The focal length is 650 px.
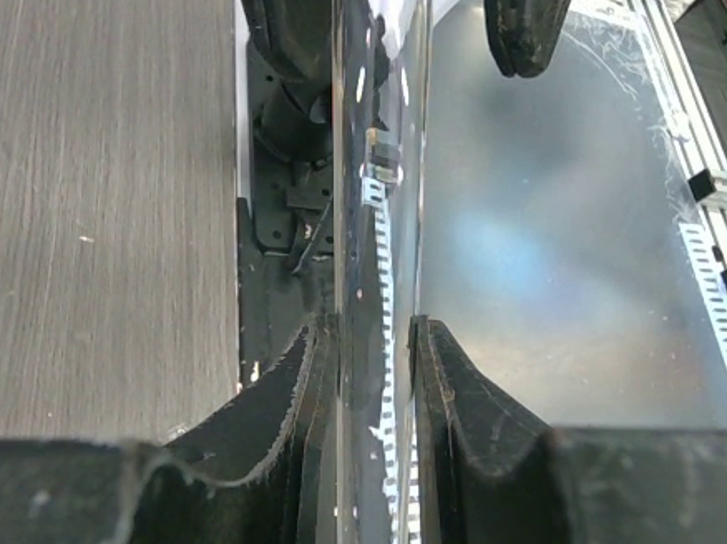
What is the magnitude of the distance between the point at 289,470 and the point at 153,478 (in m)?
0.030

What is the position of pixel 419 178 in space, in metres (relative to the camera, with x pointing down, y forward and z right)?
(-0.020, 0.135, 0.012)

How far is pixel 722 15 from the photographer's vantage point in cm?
295.9

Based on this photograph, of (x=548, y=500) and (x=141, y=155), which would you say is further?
(x=141, y=155)

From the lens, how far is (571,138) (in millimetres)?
658

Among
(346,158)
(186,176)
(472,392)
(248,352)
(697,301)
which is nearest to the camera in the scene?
(472,392)

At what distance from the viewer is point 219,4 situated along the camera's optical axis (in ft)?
1.780

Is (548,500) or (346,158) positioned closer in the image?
(548,500)

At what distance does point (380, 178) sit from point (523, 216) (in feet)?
1.559

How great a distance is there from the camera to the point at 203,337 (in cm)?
42.3

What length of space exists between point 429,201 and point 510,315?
0.116 metres

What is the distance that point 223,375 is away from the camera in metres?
0.418

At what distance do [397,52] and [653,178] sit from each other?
0.647 metres

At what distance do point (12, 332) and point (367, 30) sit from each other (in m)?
0.337

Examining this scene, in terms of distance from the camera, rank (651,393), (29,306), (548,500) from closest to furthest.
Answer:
1. (548,500)
2. (29,306)
3. (651,393)

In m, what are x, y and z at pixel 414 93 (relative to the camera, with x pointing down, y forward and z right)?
(-0.035, 0.126, 0.010)

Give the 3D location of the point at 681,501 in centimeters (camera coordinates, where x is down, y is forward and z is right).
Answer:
(1.1, 3.2, 1.6)

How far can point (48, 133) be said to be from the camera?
0.436 meters

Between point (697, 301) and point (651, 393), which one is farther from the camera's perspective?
point (697, 301)

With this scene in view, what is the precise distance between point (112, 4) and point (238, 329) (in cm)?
27.4

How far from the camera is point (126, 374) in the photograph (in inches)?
15.54

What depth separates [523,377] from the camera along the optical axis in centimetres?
51.1

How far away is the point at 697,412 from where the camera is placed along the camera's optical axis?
22.51 inches
